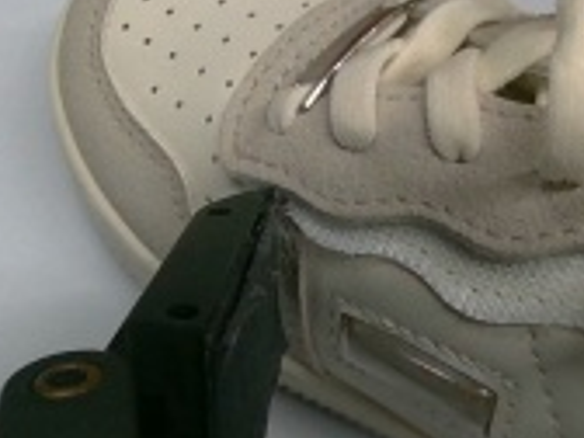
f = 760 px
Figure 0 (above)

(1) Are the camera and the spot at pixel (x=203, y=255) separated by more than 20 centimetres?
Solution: no
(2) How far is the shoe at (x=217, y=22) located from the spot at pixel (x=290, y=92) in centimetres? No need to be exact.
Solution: approx. 4 centimetres
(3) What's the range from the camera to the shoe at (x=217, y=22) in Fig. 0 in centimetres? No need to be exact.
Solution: approx. 15 centimetres
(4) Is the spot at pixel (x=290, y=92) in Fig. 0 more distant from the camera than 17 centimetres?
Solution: no
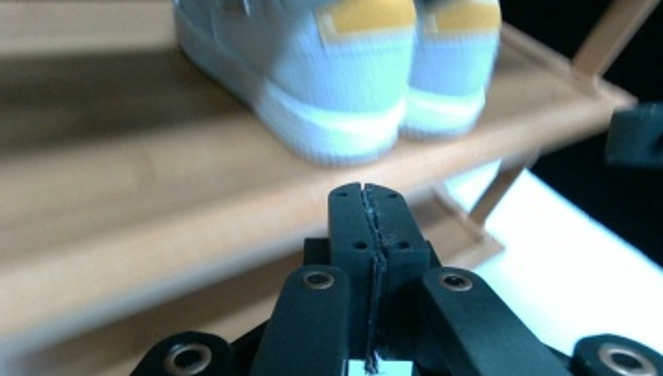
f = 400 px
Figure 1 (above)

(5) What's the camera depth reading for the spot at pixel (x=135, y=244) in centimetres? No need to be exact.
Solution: approx. 13 centimetres
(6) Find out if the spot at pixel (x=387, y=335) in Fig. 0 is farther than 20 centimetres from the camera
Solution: no
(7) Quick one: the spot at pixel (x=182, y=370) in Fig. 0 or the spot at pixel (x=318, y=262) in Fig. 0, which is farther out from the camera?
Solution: the spot at pixel (x=318, y=262) in Fig. 0
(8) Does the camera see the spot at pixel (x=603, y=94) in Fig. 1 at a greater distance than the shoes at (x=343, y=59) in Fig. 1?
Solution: yes
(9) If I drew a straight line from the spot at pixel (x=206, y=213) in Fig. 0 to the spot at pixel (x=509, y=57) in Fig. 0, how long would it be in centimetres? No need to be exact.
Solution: approx. 5 centimetres
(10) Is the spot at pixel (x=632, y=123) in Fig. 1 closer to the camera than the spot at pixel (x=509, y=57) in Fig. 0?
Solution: no
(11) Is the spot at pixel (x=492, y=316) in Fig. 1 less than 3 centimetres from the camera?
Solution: no
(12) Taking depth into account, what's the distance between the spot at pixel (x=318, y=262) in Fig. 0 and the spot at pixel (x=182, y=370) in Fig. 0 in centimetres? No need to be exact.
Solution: approx. 3 centimetres
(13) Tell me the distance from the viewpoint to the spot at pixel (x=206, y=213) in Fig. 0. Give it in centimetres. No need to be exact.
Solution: approx. 10 centimetres
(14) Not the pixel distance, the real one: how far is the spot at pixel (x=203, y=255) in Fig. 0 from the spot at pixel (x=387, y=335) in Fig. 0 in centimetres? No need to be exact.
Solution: approx. 3 centimetres
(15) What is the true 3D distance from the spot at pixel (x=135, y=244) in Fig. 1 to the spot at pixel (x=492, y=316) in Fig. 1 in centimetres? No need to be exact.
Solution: approx. 11 centimetres
